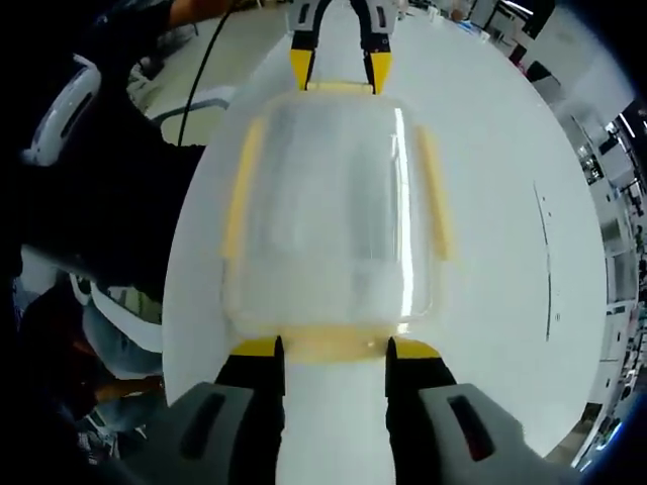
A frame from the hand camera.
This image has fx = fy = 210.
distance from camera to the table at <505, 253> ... 22.2 cm.
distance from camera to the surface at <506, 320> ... 20.0 cm.
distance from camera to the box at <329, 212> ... 18.9 cm.
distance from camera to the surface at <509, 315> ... 20.1 cm.
